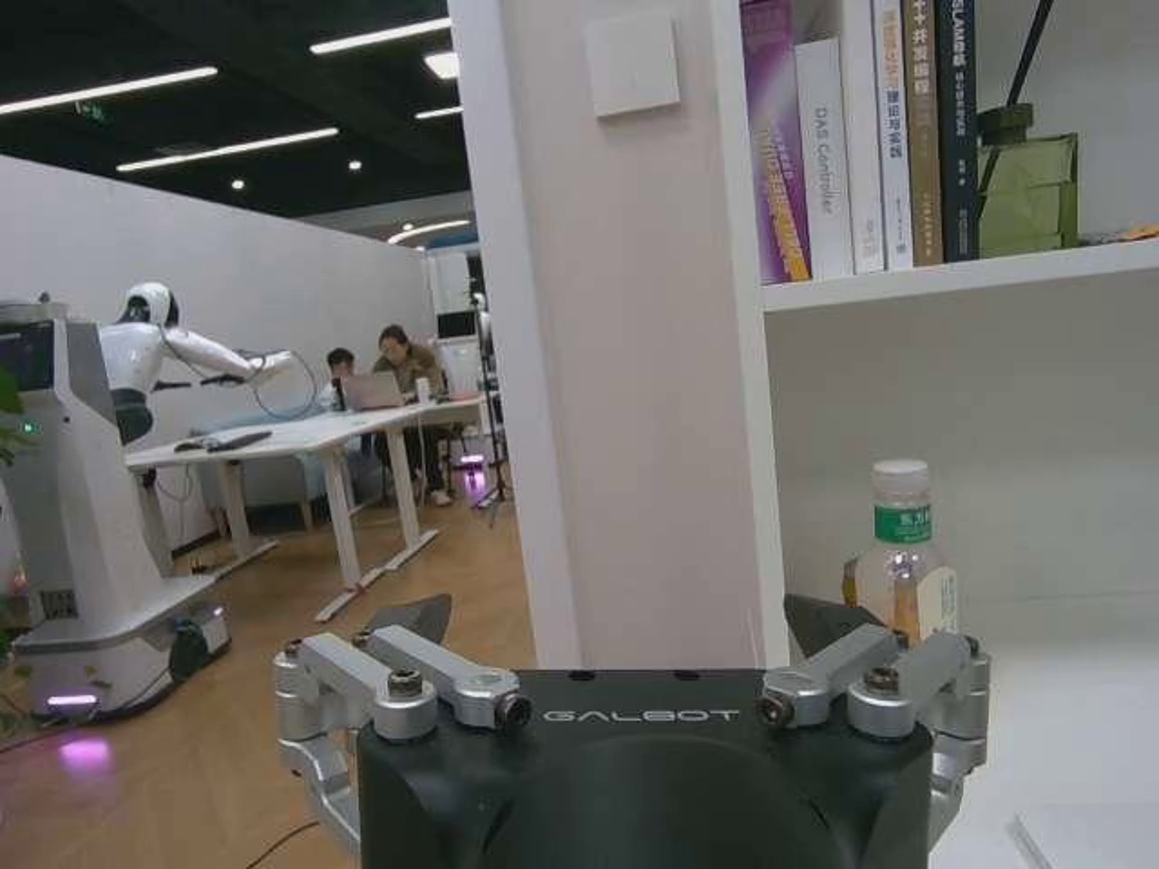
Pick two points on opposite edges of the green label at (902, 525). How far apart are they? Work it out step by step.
Real size ~ 4.0 cm
Edge pixels: (875, 525), (931, 525)
Size in the image = 931 - 875 = 56 px
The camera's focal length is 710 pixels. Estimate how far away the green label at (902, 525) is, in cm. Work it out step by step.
Depth = focal length * real size / size in the image = 710 * 4.0 / 56 = 50.7 cm
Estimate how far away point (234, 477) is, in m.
3.806
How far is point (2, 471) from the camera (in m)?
2.201
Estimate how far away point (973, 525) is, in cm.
73.2
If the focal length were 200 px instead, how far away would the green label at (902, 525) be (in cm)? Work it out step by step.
Depth = focal length * real size / size in the image = 200 * 4.0 / 56 = 14.3 cm
